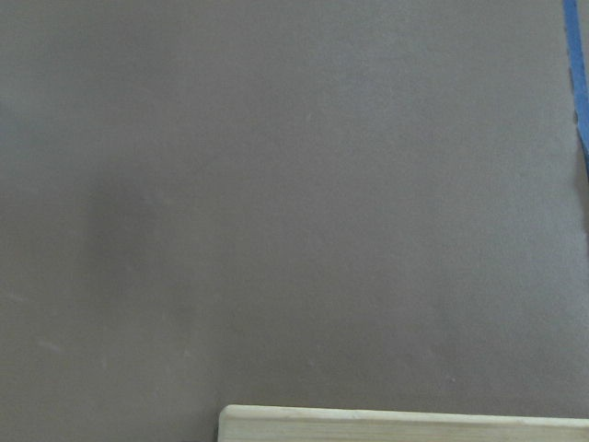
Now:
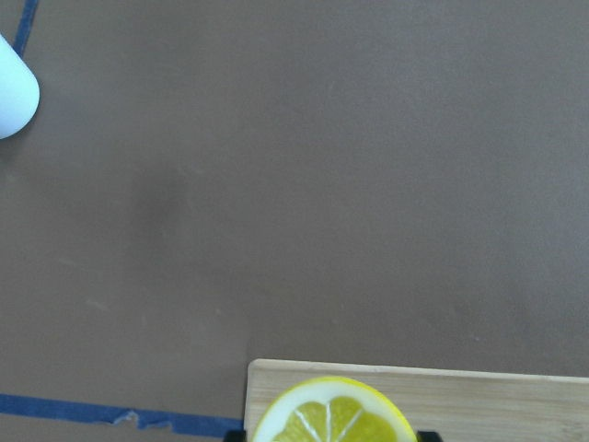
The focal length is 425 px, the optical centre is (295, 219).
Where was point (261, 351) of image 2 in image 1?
[233, 396]
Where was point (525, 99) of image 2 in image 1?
[498, 138]
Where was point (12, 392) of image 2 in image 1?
out of view
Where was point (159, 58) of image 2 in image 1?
[127, 77]
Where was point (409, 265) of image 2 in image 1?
[386, 304]
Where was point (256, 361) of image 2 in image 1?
[228, 408]
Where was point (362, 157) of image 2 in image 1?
[339, 191]
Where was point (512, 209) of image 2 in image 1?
[486, 247]
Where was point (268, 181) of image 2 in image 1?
[242, 213]
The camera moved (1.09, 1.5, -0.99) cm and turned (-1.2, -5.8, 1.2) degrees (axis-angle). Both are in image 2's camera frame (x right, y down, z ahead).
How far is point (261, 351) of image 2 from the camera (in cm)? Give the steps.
Match in image 1: (233, 396)
Lens distortion: small
Corrected for the turn = (233, 396) rotated by (1.2, 5.8, -1.2) degrees = (280, 385)
Parallax in y = 385 - 351 = 34 px
Pixels from centre = 385 - 219 = 166 px
Depth = (focal length * move down - pixels from centre * move ahead) / parallax = (425 * 1.5 - 166 * (-0.99)) / 34 = (637.5 - (-164.34)) / 34 = 801.84 / 34 = 23.6 cm
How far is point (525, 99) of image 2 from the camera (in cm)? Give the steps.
Match in image 1: (498, 138)
Lens distortion: small
Corrected for the turn = (498, 138) rotated by (1.2, 5.8, -1.2) degrees = (553, 119)
Parallax in x = 553 - 525 = 28 px
Pixels from centre = 553 - 295 = 258 px
Depth = (focal length * move right - pixels from centre * move ahead) / parallax = (425 * 1.09 - 258 * (-0.99)) / 28 = (463.25 - (-255.42)) / 28 = 718.67 / 28 = 25.7 cm
